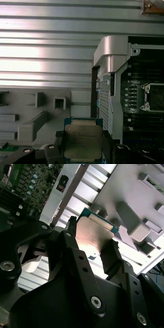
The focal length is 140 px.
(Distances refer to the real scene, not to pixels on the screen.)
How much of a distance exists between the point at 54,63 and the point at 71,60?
0.155ft

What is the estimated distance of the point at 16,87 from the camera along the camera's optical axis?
367 millimetres

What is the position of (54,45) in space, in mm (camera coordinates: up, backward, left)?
(103, -378, 78)

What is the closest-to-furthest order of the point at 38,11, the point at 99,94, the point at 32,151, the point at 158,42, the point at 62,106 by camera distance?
1. the point at 32,151
2. the point at 158,42
3. the point at 99,94
4. the point at 62,106
5. the point at 38,11

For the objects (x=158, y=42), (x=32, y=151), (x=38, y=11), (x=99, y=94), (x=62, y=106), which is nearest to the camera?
(x=32, y=151)

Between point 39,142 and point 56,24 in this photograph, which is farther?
point 56,24

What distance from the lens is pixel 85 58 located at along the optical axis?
380mm

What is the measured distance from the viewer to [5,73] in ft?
1.208

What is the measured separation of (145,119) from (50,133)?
0.253 metres

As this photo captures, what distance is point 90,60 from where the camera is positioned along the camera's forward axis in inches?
14.99

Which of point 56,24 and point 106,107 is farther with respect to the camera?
point 56,24

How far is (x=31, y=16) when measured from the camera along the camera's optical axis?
0.380m

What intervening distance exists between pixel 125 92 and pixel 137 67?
0.071 metres

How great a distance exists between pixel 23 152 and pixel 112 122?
14.1 cm

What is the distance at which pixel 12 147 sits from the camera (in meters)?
0.342

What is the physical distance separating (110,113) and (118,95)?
33 millimetres

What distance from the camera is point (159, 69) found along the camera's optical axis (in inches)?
14.34

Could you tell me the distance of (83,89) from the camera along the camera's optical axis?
376 millimetres

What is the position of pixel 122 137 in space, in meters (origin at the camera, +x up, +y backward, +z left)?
(-0.083, -0.205, -0.060)

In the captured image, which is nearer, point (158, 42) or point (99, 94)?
point (158, 42)

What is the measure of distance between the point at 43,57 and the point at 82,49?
0.111 metres

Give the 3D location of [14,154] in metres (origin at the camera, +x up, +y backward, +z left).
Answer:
(-0.052, -0.093, 0.048)

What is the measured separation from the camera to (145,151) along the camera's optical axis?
0.351 feet
